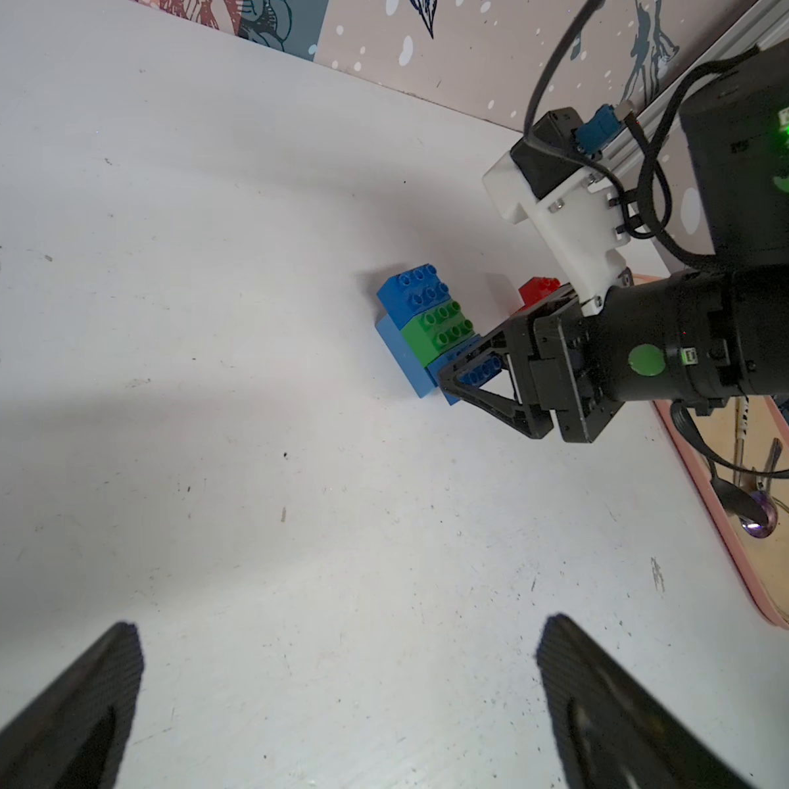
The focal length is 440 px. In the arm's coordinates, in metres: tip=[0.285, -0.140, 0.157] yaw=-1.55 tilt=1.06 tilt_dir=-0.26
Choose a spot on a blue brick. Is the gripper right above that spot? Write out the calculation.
Blue brick: pixel (411, 291)
Spot straight below the gripper: (199, 649)
Gap right in the image ≈ 0.111 m
Gap up in the image ≈ 0.215 m
Image right, in the arm's axes = (cos(yaw), sin(yaw)) = (cos(-1.55), sin(-1.55)) = (0.021, -1.000)
Image up, in the arm's axes = (-sin(yaw), cos(yaw)) = (1.000, 0.021)
Move = gap right × image right + gap up × image up = 0.111 × (0.021, -1.000) + 0.215 × (1.000, 0.021) = (0.217, -0.106) m
Target = tip + move = (0.285, -0.140) + (0.217, -0.106) = (0.502, -0.246) m
Length of the move = √(0.217² + (-0.106)²) = 0.242 m
Lined up (within 0.02 m)? 0.242 ≥ 0.02, so no
